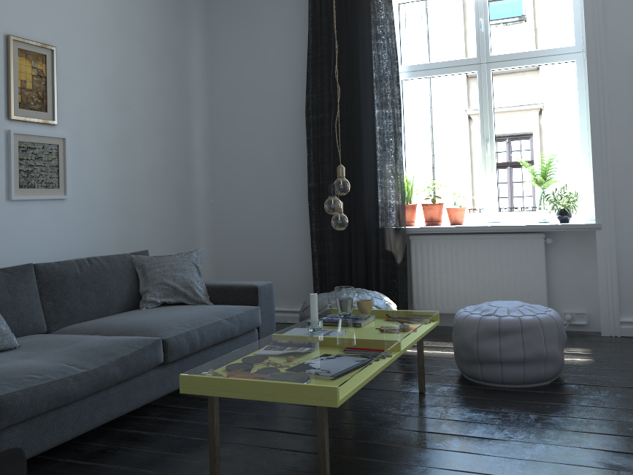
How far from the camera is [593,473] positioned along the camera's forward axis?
2.33 meters

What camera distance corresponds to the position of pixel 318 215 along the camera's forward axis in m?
5.13

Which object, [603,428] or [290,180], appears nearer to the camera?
[603,428]

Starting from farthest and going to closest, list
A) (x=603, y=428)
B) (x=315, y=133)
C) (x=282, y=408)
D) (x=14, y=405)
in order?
(x=315, y=133)
(x=282, y=408)
(x=603, y=428)
(x=14, y=405)

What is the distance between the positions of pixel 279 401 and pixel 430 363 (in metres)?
1.93

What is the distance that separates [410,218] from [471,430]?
8.33 ft

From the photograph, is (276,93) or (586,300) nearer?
(586,300)

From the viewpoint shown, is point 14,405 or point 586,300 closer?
point 14,405

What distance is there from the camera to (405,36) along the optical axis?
5357 mm

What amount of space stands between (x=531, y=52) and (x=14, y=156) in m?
3.79

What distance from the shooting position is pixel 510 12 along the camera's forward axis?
4.99 m

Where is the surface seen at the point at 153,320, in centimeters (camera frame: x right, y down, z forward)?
(-86, 43, 350)

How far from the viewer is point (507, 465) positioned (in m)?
2.42

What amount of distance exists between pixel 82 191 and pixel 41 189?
35 centimetres

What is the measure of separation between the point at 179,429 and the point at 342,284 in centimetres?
228

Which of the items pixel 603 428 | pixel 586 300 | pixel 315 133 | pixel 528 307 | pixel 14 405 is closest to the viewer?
pixel 14 405

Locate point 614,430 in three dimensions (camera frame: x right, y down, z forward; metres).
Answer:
(1.23, 0.79, 2.71)

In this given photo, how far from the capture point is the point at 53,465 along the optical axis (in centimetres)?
265

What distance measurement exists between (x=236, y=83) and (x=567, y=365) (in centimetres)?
346

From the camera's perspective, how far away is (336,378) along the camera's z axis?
9230mm

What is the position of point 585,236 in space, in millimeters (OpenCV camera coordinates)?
(1919, -7, 4550)

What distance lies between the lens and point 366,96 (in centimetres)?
487

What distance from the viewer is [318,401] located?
2.12 metres
